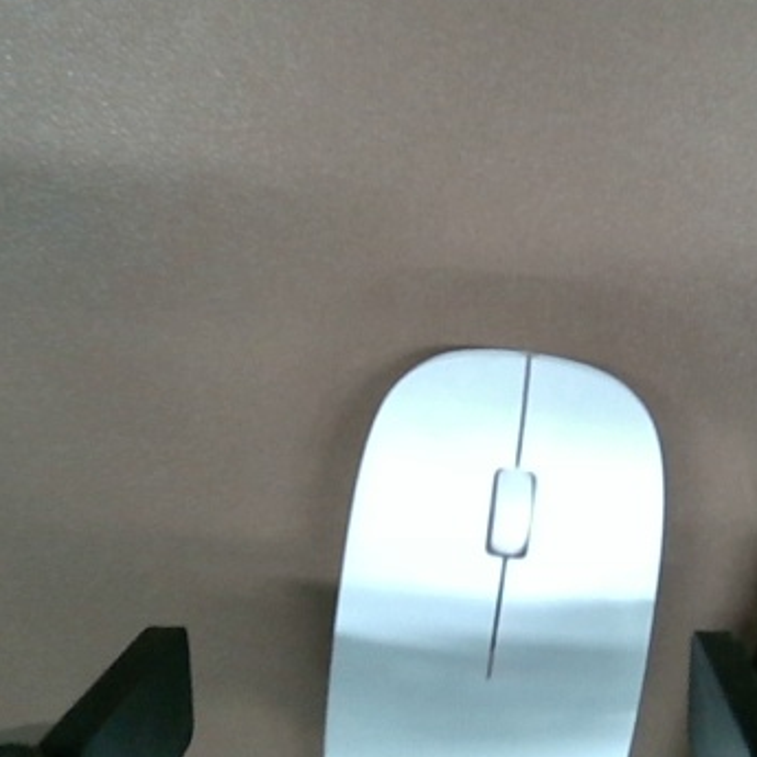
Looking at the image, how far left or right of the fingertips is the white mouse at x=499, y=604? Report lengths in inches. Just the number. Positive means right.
0.4
